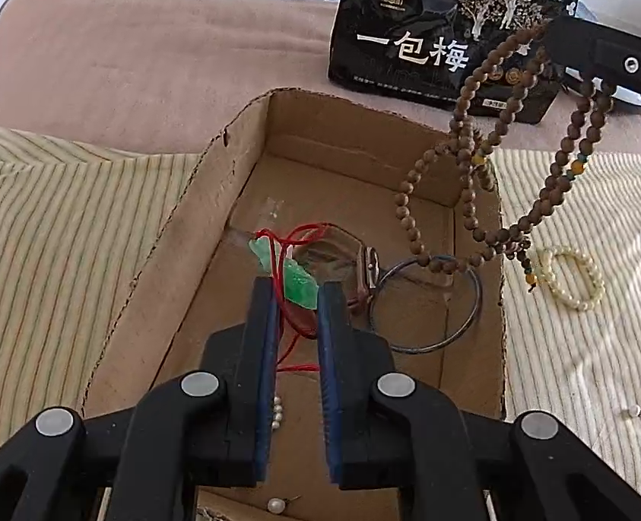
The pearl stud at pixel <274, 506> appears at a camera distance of 21.0 cm.
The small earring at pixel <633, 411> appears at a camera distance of 27.3 cm.
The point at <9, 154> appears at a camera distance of 30.0 cm.
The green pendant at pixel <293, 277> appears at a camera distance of 27.6 cm.
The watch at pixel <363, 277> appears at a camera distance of 27.9 cm.
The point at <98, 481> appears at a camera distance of 6.9 cm.
